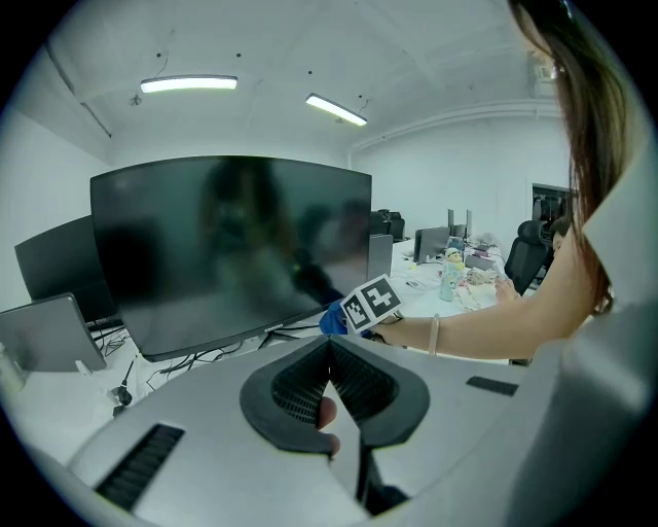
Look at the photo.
Can you see a monitor? yes
